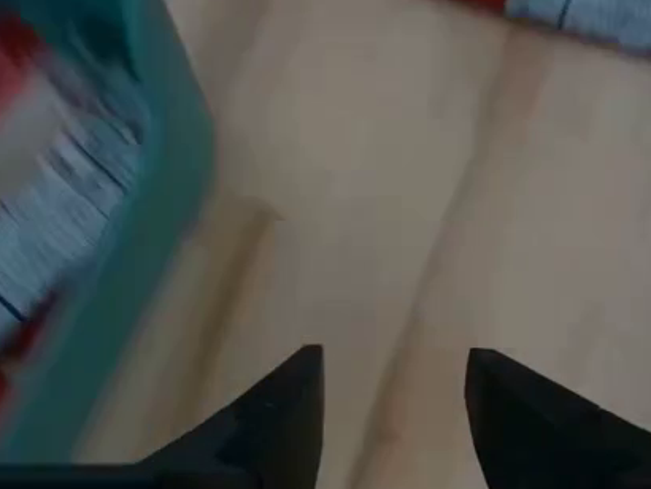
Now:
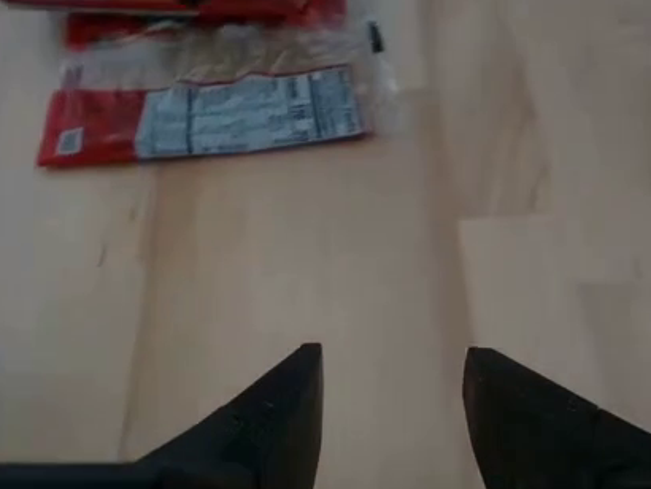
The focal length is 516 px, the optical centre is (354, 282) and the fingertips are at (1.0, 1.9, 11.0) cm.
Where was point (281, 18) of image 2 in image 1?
out of view
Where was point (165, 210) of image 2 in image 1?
[507, 82]
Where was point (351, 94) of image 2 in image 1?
out of view
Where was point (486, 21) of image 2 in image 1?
out of view
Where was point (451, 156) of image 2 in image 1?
out of view
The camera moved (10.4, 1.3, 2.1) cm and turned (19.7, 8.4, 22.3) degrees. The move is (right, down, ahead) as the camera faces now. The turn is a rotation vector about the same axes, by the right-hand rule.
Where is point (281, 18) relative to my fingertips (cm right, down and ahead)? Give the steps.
Match in image 1: out of view, so can't triangulate
Estimated depth ≈ 28.5 cm
Right of the camera = (x - centre x) * depth / focal length = (281 - 354) * 28.5 / 516 = -4.0 cm
Down from the camera = (y - centre y) * depth / focal length = (18 - 282) * 28.5 / 516 = -14.6 cm
Offset = (right, down, depth) - fingertips = (-4.0, -14.6, 28.5) - (1.0, 1.9, 11.0) = (-5.0, -16.5, 17.5) cm
If I closed now, would that point be between the fingertips? no
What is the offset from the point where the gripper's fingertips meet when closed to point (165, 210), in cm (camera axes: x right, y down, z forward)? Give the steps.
Match in image 1: (507, 82)
Lens distortion: small
With the camera's turn undone = (507, 82) rotated by (-19.7, -8.4, -22.3) degrees = (374, 243)
Parallax in x = 374 - 165 = 209 px
Pixels from centre = 374 - 354 = 20 px
Depth = (focal length * move right - pixels from centre * move ahead) / parallax = (516 * 10.4 - 20 * 2.1) / 209 = (5366.4 - 42) / 209 = 5324.4 / 209 = 25.5 cm
Right of the camera = (x - centre x) * depth / focal length = (165 - 354) * 25.5 / 516 = -9.3 cm
Down from the camera = (y - centre y) * depth / focal length = (210 - 282) * 25.5 / 516 = -3.6 cm
Offset = (right, down, depth) - fingertips = (-9.3, -3.6, 25.5) - (1.0, 1.9, 11.0) = (-10.3, -5.5, 14.5) cm
If I closed now, would that point be between the fingertips? no
